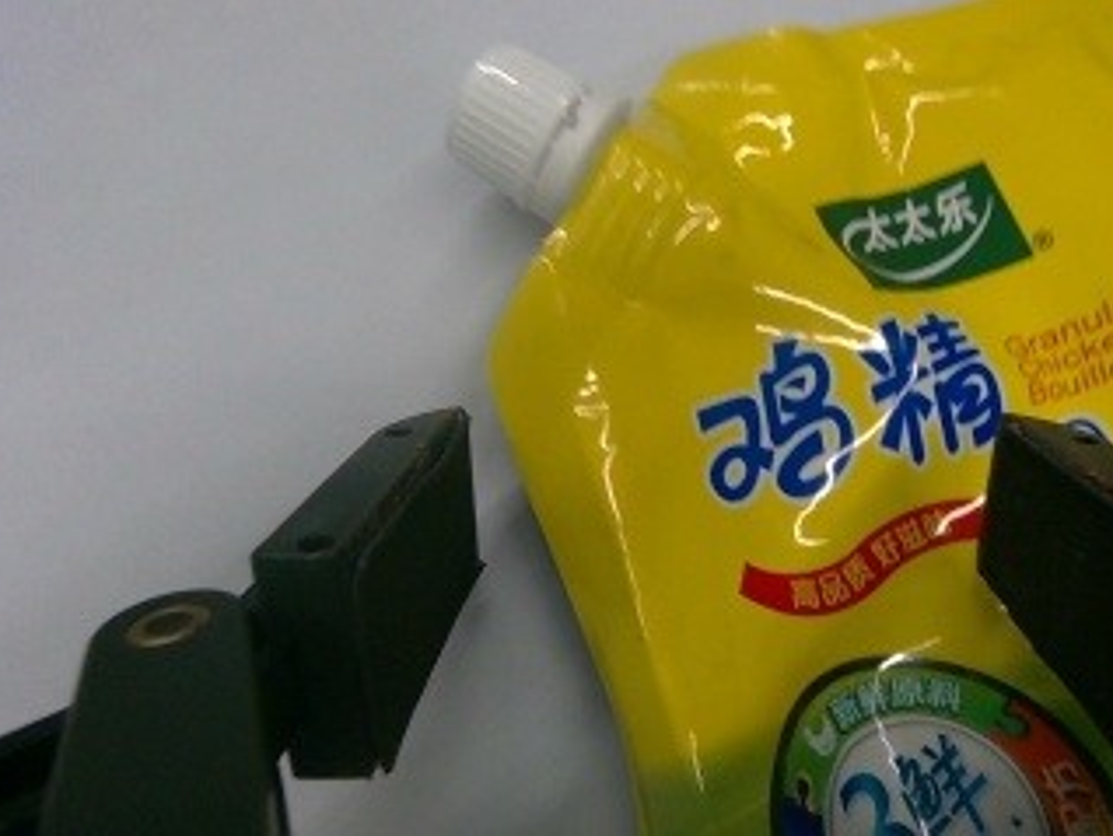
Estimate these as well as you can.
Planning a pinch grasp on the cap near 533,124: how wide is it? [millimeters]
21 mm.
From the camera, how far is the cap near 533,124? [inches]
4.2 in.
